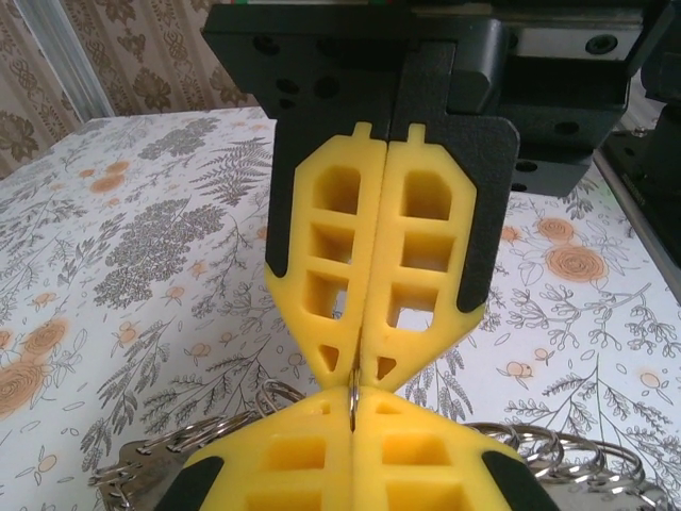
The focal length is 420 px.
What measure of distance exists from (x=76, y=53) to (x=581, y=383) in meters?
0.812

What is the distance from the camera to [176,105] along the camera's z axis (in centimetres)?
70.9

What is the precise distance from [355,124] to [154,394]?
236 mm

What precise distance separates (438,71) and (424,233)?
0.033 metres

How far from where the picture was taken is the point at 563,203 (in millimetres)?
353

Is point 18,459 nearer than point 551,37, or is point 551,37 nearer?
point 551,37

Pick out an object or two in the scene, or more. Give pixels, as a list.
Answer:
- keyring [352, 396]

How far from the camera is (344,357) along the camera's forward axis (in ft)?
0.312

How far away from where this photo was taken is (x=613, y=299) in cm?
26.9

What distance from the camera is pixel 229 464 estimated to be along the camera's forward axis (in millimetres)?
62

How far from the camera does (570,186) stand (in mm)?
128

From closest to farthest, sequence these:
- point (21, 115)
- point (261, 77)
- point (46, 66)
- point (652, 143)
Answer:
point (261, 77) < point (652, 143) < point (21, 115) < point (46, 66)

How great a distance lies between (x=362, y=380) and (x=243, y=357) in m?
0.194

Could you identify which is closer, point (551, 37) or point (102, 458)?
point (551, 37)

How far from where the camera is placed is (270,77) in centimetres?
10.8

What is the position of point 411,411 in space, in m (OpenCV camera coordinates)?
(0.013, 0.029, 0.077)

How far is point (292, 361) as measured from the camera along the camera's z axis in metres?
0.264

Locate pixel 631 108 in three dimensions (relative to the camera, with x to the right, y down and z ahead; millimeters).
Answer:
(326, -168, 465)
